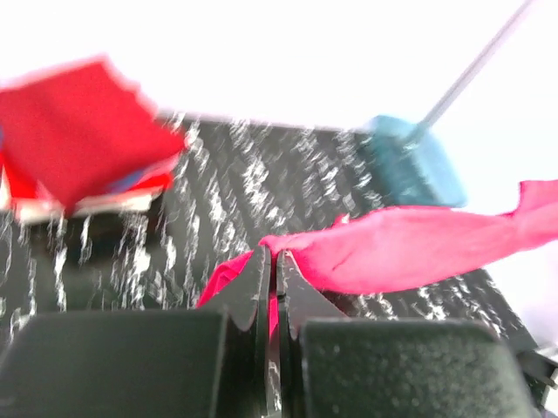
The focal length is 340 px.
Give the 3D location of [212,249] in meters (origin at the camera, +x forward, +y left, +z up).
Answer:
(0.673, 0.135, -0.074)

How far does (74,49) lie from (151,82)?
15.7cm

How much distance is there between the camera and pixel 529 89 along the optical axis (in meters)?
0.86

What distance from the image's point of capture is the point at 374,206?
921 mm

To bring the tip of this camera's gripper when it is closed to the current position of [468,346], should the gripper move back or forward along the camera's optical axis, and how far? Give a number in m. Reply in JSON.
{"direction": "back", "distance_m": 0.117}

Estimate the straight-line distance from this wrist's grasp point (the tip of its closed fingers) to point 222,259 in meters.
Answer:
0.53

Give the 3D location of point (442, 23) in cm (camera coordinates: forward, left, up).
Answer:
(86.5, -41.7, 48.5)

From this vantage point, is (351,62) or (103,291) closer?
(103,291)

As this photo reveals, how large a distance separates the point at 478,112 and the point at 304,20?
591 millimetres

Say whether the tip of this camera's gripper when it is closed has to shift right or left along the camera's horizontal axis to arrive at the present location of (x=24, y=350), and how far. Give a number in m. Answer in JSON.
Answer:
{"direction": "left", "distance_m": 0.023}

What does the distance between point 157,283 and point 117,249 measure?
9.7 cm

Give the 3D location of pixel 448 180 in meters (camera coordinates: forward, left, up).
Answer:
(1.057, -0.526, 0.099)

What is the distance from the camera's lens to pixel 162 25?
0.67 meters

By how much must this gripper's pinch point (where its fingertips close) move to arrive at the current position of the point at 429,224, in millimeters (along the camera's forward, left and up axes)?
(9, -71, 14)

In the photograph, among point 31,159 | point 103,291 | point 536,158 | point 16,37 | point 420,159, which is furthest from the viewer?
point 420,159

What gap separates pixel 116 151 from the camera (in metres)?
0.53

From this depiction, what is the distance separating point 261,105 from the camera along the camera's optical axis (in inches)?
36.21

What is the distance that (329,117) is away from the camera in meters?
1.03

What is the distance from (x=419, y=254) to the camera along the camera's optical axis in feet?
0.52

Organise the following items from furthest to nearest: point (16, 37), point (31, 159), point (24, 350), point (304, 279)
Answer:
1. point (16, 37)
2. point (31, 159)
3. point (304, 279)
4. point (24, 350)

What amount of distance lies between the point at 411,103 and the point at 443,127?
12.9 centimetres

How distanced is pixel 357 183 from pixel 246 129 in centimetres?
34.6

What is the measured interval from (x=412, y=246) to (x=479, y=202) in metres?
0.98

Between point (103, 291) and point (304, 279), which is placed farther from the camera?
point (103, 291)

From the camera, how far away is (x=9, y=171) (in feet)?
1.62

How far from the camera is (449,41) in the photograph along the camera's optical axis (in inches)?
36.09

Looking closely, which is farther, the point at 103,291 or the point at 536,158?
the point at 536,158
